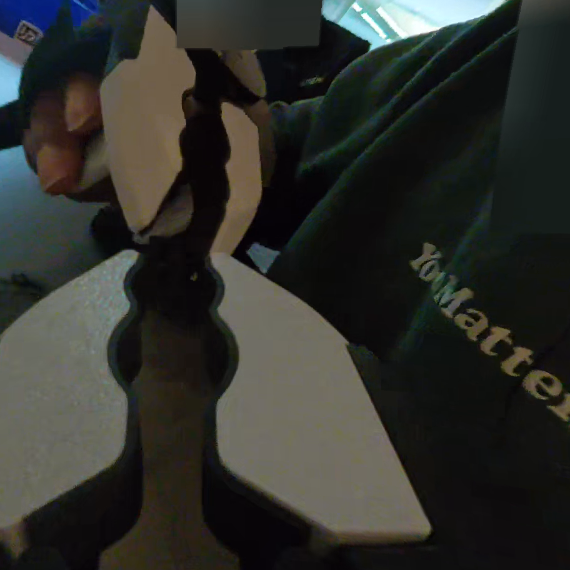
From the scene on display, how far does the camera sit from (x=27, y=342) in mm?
85

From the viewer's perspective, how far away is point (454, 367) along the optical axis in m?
0.261

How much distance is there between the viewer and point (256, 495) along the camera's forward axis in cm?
6.7

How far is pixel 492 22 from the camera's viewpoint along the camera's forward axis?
34.7 centimetres

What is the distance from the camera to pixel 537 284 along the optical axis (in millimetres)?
257

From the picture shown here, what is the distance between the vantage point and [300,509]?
6.7cm

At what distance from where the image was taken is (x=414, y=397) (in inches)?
10.44

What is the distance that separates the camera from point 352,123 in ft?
1.282
